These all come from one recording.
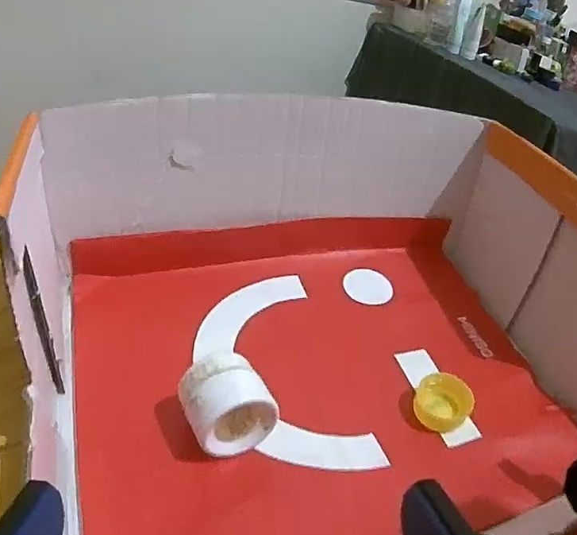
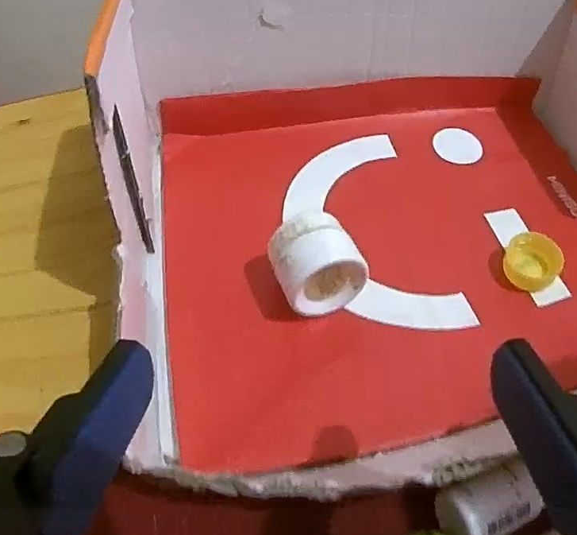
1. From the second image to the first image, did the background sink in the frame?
Yes.
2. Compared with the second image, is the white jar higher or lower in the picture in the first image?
Lower.
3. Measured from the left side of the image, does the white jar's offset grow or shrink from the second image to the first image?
Shrink.
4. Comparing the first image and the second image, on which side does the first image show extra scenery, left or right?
Right.
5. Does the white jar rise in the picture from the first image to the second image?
Yes.
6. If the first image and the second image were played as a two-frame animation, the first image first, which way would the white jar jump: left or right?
Right.
